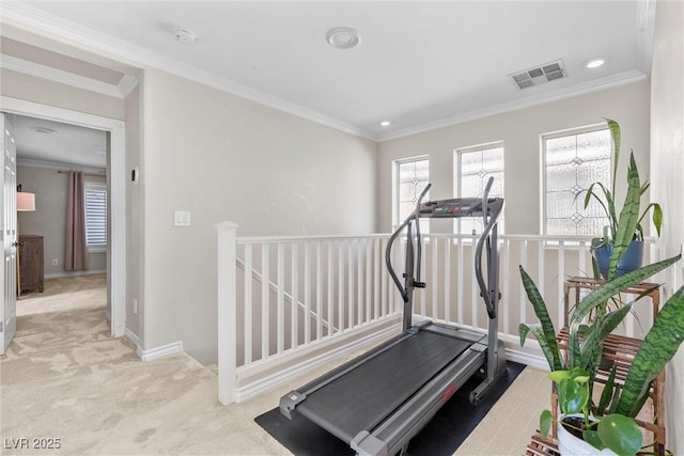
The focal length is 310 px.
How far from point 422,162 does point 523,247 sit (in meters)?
2.31

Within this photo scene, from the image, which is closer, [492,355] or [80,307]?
[492,355]

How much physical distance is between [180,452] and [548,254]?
3582 mm

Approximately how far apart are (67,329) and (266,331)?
259cm

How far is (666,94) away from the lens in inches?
61.7

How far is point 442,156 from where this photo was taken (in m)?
4.14

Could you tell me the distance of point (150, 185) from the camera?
260 centimetres

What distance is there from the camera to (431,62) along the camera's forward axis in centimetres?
270

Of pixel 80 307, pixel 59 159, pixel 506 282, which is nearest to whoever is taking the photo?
pixel 506 282

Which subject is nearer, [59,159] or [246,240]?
[246,240]

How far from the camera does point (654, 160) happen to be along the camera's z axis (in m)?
2.20

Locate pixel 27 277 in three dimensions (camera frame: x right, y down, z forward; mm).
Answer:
(-5058, 790, 5031)

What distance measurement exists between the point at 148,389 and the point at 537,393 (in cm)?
262

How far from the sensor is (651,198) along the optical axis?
8.04ft

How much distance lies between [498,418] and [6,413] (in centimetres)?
288

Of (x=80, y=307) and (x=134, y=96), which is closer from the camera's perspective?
(x=134, y=96)

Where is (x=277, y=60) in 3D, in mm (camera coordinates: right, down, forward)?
(-551, -1431, 2670)

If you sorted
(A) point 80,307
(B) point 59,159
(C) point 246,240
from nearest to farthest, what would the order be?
(C) point 246,240, (A) point 80,307, (B) point 59,159

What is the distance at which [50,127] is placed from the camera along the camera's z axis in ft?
14.3

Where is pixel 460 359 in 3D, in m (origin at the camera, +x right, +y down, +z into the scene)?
(0.82, 0.91, 2.17)

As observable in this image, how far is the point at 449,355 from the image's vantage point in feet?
7.39

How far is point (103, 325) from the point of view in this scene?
11.3ft

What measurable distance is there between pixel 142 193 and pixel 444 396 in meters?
2.69
